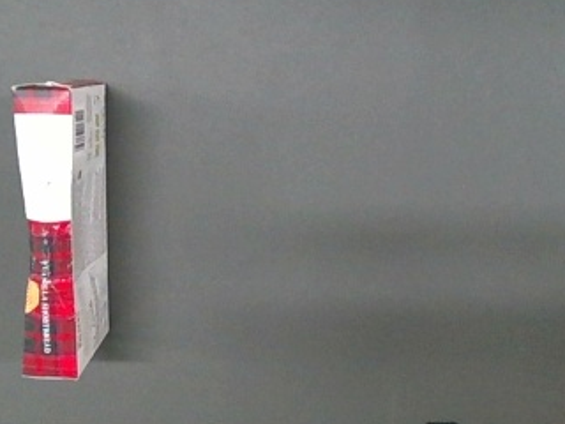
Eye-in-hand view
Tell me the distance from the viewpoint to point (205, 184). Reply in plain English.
Somewhere near 54.4 cm.
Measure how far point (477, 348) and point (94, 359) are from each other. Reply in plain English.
Roughly 32.4 cm in a straight line.
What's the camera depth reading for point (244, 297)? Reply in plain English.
56.3 cm or so.
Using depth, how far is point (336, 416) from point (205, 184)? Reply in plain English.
The distance is about 22.7 cm.
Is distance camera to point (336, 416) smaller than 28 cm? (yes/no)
no
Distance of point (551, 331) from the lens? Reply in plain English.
It's about 57.7 cm away.
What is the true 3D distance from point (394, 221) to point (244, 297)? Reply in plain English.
About 13.7 cm.
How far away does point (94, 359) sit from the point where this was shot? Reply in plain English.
About 57.8 cm from the camera.
